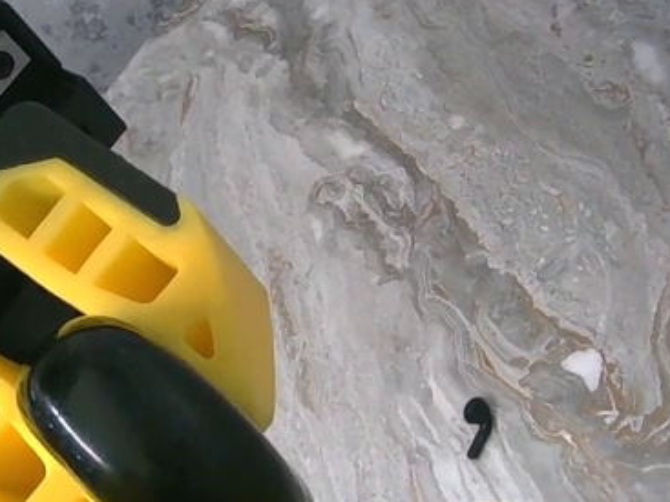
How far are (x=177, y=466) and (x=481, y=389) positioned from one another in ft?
1.06

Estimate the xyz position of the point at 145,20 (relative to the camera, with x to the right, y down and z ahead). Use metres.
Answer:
(-0.201, -0.243, 0.747)

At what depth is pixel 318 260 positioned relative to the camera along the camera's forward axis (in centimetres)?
48.6

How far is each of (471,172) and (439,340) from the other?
0.354 feet

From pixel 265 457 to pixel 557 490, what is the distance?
0.986 ft

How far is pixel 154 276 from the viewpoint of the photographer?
12.2cm

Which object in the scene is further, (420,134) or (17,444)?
(420,134)

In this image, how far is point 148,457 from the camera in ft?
0.29

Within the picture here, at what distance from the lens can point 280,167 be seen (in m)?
0.54

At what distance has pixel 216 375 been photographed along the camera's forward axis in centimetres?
11.1

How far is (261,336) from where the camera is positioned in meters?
0.12

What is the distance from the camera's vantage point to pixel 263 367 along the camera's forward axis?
0.12m

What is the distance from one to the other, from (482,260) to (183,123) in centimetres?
31.4

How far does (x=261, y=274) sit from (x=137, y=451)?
417 millimetres

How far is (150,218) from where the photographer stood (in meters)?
0.12

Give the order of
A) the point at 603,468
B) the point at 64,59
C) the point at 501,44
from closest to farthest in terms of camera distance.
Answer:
the point at 603,468, the point at 501,44, the point at 64,59

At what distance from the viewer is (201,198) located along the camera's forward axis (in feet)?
1.87

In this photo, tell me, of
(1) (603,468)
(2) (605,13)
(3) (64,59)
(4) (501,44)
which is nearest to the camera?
(1) (603,468)

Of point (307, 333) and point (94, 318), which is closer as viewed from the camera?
point (94, 318)

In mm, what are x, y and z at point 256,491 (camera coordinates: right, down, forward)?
(-10, 32, 92)

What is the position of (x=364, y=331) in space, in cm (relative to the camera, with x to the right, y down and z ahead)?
(1.8, 5.0, 44.6)

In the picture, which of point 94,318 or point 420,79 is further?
point 420,79

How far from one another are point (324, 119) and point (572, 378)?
0.26 meters
